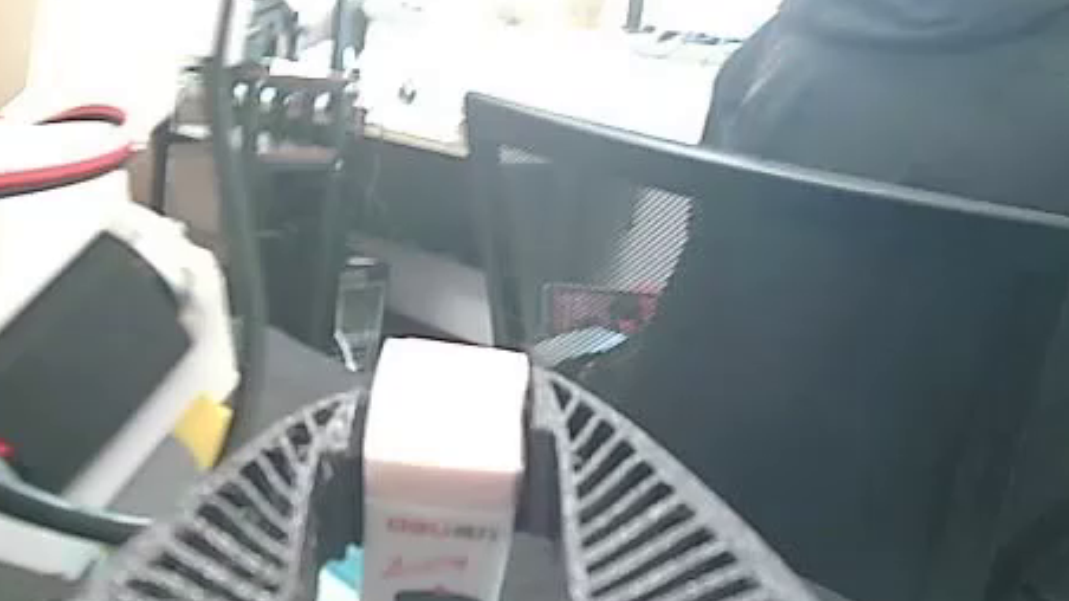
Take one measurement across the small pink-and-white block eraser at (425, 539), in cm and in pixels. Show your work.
True size ≈ 1.8 cm
Opposite edges: (363, 532), (508, 550)
Size in pixels = √((508 - 363)² + (550 - 532)²) = 146 px
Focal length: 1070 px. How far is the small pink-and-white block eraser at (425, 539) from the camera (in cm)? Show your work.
Distance = focal length · true size / size in pixels = 1070 · 1.8 / 146 = 13.2 cm
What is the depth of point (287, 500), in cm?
10.6
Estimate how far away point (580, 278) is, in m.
0.827
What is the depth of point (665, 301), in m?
0.775
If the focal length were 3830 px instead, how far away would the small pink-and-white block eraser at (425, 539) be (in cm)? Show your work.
Distance = focal length · true size / size in pixels = 3830 · 1.8 / 146 = 47.2 cm
